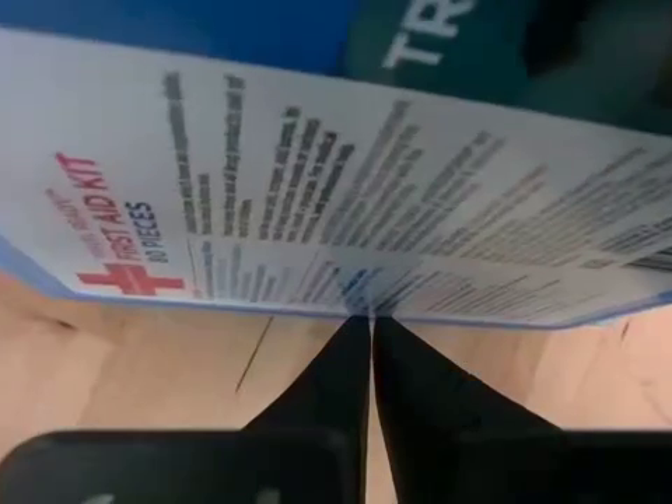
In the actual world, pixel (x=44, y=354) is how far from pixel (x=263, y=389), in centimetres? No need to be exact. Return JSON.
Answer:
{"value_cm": 7}
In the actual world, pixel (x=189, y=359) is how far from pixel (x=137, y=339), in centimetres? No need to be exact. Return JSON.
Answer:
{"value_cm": 2}
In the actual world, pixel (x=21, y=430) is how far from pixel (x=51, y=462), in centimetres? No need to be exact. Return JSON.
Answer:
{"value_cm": 13}
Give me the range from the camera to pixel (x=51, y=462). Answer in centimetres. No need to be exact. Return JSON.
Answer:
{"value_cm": 3}
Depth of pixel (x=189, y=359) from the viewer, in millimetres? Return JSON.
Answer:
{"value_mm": 148}
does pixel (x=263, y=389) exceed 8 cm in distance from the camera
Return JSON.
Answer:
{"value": true}
